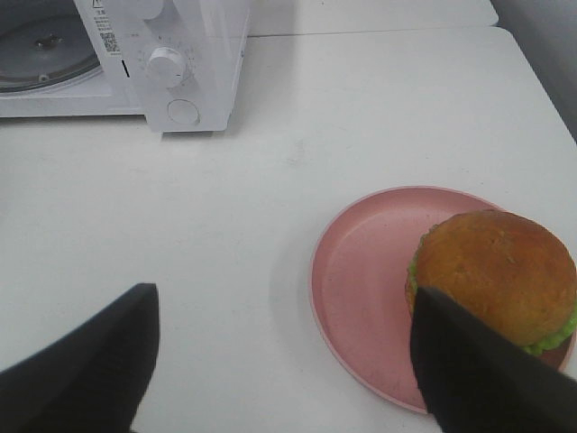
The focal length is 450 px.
[request] Is the gripper to the left of the pink plate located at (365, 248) in the image? Answer yes or no.
[reply] yes
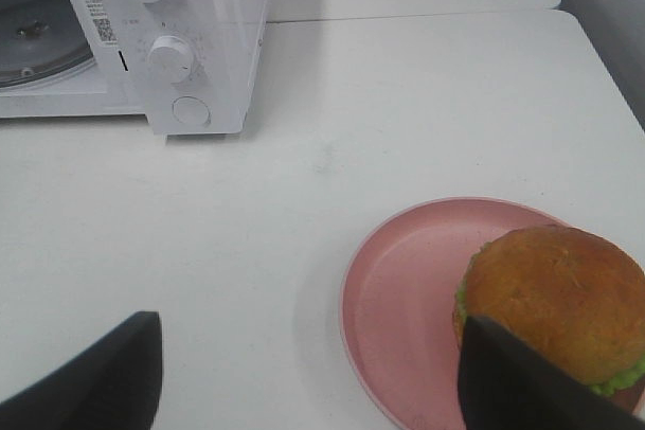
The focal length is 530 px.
[request] Is the gripper to the left of the pink plate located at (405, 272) in the image? Answer yes or no.
[reply] yes
